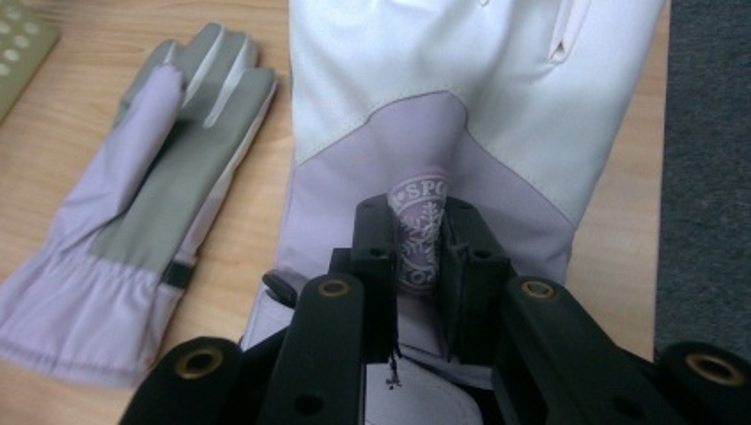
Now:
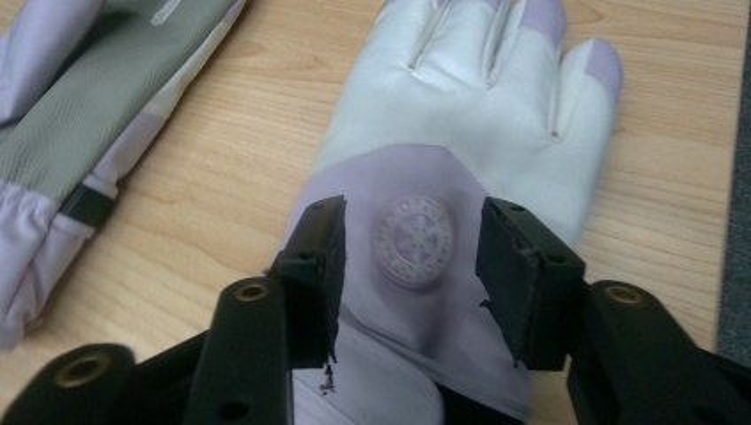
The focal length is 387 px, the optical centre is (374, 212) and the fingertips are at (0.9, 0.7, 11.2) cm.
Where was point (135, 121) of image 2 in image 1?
[204, 205]
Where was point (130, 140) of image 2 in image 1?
[202, 220]
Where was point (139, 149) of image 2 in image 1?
[207, 225]
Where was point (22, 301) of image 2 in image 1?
[147, 351]
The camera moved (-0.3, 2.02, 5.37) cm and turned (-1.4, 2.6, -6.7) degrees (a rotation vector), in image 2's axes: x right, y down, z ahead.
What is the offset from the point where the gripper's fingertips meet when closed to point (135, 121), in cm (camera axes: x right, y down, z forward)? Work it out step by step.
In image 1: (204, 205)
Lens distortion: small
With the camera's turn undone = (204, 205) rotated by (1.4, -2.6, 6.7) degrees = (185, 174)
Parallax in y = 174 - 121 = 53 px
Pixels from centre = 174 - 212 = -38 px
Depth = (focal length * move down - pixels from centre * move ahead) / parallax = (387 * 2.02 - (-38) * 5.37) / 53 = (781.74 - (-204.06)) / 53 = 985.8 / 53 = 18.6 cm
Right of the camera = (x - centre x) * depth / focal length = (135 - 374) * 18.6 / 387 = -11.5 cm
Down from the camera = (y - centre y) * depth / focal length = (121 - 212) * 18.6 / 387 = -4.4 cm
From the fingertips = (right, down, depth) - fingertips = (-11.5, -4.4, 18.6) - (0.9, 0.7, 11.2) = (-12.4, -5.1, 7.4) cm
Between the fingers? no
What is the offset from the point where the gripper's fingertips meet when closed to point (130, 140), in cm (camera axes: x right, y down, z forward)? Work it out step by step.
In image 1: (202, 220)
Lens distortion: small
With the camera's turn undone = (202, 220) rotated by (1.4, -2.6, 6.7) degrees = (181, 189)
Parallax in x = 181 - 130 = 51 px
Pixels from centre = 181 - 374 = -193 px
Depth = (focal length * move right - pixels from centre * move ahead) / parallax = (387 * (-0.3) - (-193) * 5.37) / 51 = (-116.1 - (-1036.41)) / 51 = 920.31 / 51 = 18.0 cm
Right of the camera: about -11.5 cm
Down from the camera: about -3.4 cm
From the fingertips = (right, down, depth) - fingertips = (-11.5, -3.4, 18.0) - (0.9, 0.7, 11.2) = (-12.4, -4.1, 6.8) cm
Between the fingers? no
